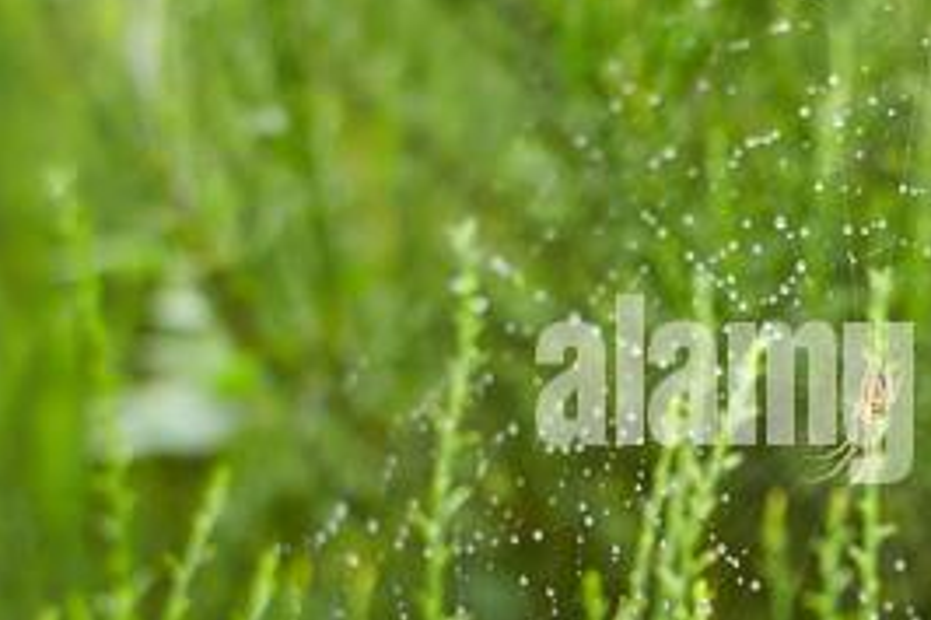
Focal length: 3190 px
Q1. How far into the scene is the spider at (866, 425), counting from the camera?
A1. Looks like 69.9 centimetres.

